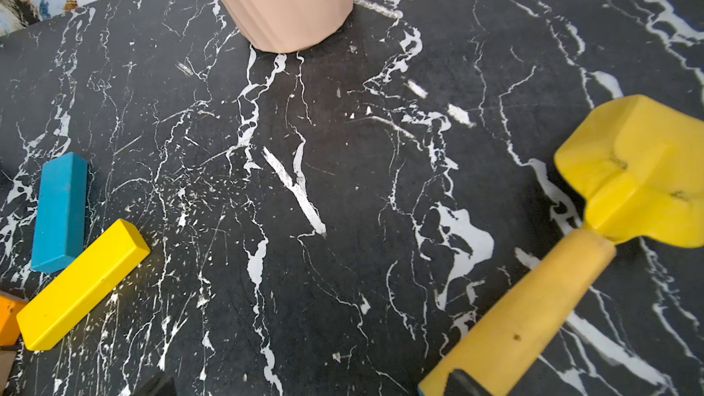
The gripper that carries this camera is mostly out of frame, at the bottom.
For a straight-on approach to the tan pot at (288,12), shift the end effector 0.019 m to the left and 0.127 m up.
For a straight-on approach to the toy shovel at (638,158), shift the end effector 0.149 m to the right and 0.057 m up.
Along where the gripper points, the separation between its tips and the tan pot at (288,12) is 0.178 m.
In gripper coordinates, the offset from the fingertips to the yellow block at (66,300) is 0.163 m to the left, 0.035 m down and 0.079 m forward.
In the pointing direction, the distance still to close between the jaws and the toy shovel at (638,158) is 0.065 m.
